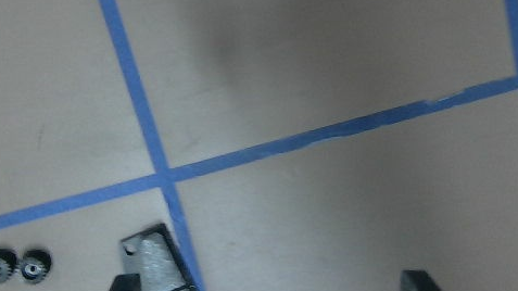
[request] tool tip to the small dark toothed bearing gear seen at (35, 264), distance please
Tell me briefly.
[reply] Estimated at 9.4 inches.
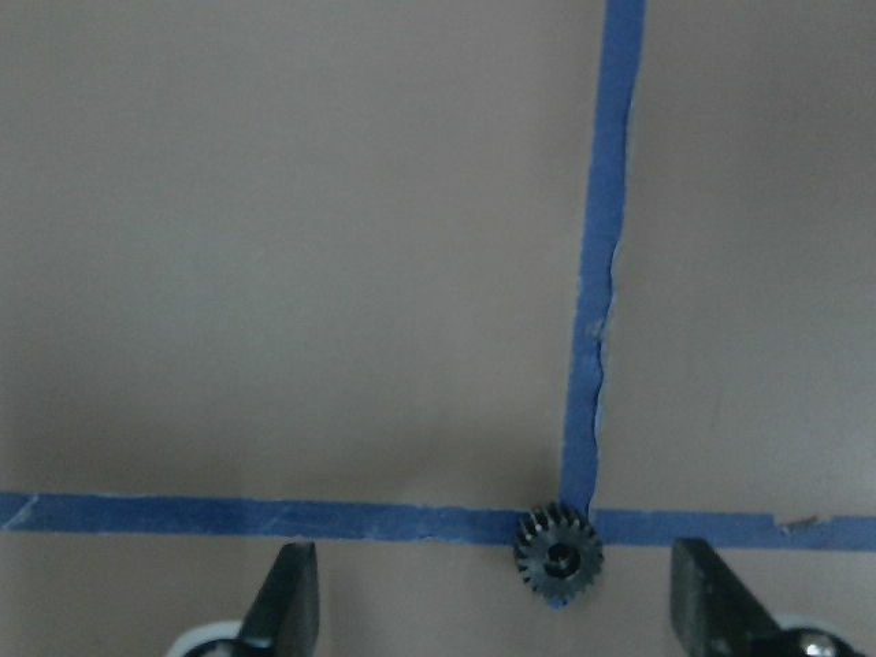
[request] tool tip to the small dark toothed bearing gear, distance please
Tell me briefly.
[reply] Estimated at 0.7 inches.
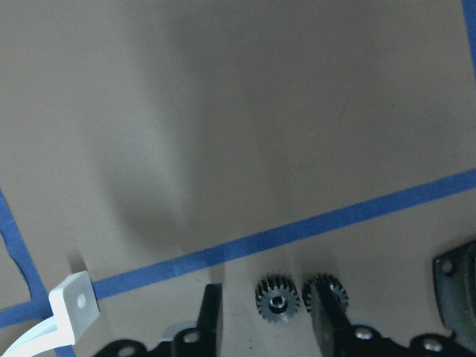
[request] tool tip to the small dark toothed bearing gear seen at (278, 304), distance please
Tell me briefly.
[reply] Estimated at 0.8 inches.
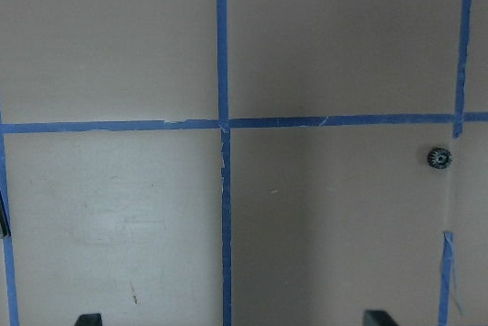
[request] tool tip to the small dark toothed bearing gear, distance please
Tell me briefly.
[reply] Estimated at 14.9 inches.
